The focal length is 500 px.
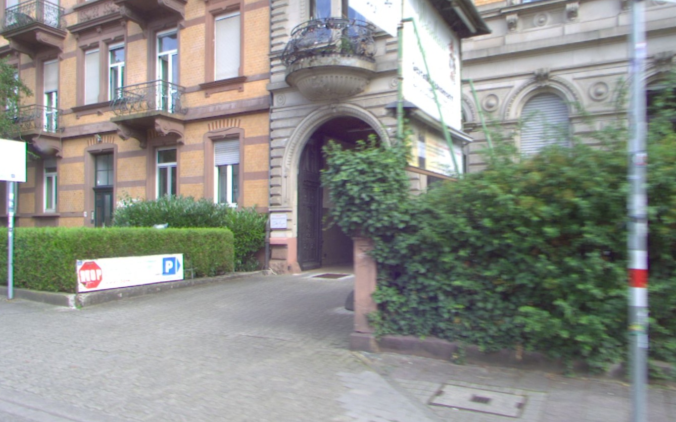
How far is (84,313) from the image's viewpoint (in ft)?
27.4

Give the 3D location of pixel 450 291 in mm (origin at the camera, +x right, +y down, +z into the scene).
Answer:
(1196, 818, 5213)

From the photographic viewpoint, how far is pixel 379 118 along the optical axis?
12.3 m

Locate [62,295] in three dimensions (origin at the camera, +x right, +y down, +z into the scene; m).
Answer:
(-4.94, 1.46, 9.02)

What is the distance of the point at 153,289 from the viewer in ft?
33.7

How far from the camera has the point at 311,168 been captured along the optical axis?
14547mm

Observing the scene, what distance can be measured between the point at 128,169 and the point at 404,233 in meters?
13.9

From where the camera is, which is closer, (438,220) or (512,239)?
(512,239)

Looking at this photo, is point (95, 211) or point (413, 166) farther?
point (95, 211)

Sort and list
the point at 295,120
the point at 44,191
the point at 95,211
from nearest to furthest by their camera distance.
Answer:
the point at 295,120, the point at 95,211, the point at 44,191

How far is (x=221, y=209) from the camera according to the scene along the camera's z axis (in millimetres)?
14267

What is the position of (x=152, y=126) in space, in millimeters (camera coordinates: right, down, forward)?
(-6034, -2638, 16403)

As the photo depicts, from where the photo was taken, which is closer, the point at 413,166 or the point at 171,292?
the point at 413,166

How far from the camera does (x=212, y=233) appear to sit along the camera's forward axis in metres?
11.9

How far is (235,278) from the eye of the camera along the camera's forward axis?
1238cm

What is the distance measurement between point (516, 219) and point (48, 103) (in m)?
20.2

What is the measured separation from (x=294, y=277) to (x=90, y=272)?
4788 mm

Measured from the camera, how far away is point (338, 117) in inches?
521

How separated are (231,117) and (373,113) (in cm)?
477

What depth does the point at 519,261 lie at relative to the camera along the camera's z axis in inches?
191

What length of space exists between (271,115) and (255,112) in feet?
2.09

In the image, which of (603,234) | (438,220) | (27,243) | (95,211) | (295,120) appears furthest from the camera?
(95,211)

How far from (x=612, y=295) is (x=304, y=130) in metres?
9.99
